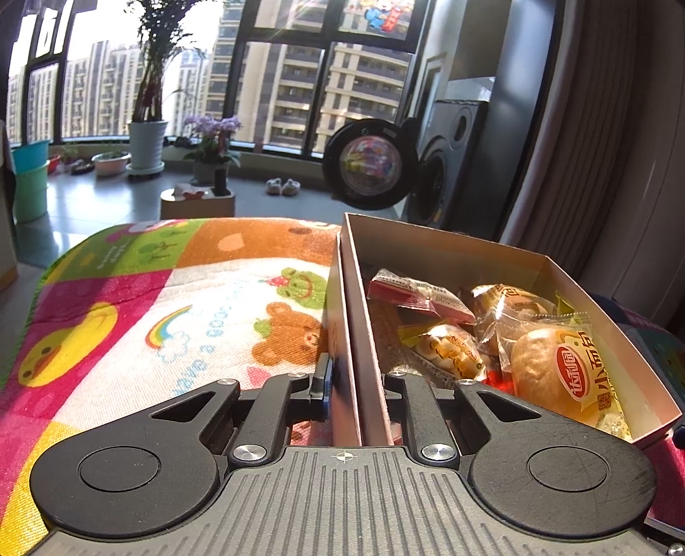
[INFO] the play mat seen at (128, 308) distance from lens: 0.236 m
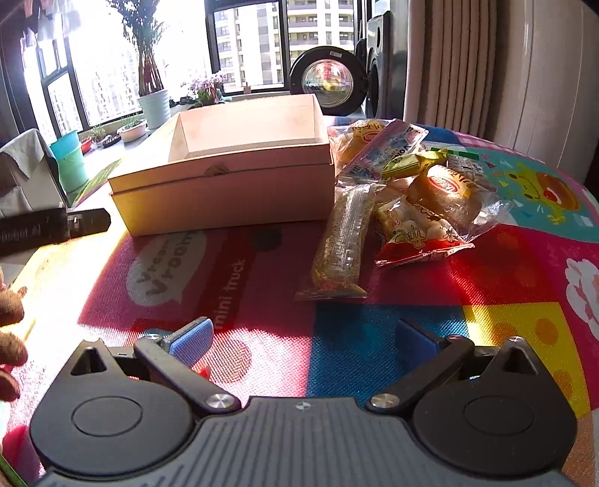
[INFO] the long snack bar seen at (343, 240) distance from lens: 0.184 m
